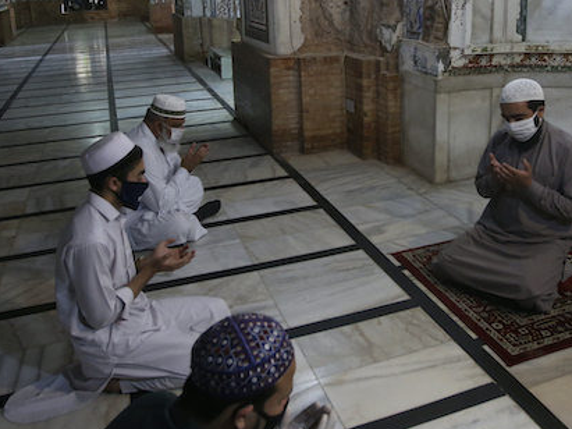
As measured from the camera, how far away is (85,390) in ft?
8.38

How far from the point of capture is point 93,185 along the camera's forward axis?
89.5 inches

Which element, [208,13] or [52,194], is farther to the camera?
[208,13]

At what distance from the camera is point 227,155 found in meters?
5.91

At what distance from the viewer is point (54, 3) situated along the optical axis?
23012 millimetres

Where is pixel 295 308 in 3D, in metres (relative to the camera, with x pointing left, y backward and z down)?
(-0.05, -3.16, 0.44)

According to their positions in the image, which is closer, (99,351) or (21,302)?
(99,351)

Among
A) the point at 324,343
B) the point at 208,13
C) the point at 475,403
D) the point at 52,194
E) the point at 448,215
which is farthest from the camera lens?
the point at 208,13

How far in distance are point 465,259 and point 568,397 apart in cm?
92

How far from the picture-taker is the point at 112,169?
7.34 feet

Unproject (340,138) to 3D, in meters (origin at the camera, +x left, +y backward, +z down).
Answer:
(-0.49, -5.84, -0.67)

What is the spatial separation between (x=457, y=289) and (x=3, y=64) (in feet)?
37.9

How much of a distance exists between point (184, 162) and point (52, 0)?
21.7 metres

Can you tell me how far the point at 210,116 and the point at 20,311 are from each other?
4.55m

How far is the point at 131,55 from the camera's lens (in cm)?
1362

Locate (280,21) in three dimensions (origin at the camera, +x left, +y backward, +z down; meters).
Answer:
(0.04, -5.49, -1.61)

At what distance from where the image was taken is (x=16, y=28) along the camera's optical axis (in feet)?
67.9

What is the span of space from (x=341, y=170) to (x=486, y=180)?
214 cm

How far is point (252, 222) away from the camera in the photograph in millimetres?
4310

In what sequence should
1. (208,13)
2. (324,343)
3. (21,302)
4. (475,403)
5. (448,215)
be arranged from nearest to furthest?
(475,403) < (324,343) < (21,302) < (448,215) < (208,13)

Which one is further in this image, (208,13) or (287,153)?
(208,13)

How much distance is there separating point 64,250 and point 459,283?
187 centimetres

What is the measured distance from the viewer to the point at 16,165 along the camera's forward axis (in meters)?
5.87
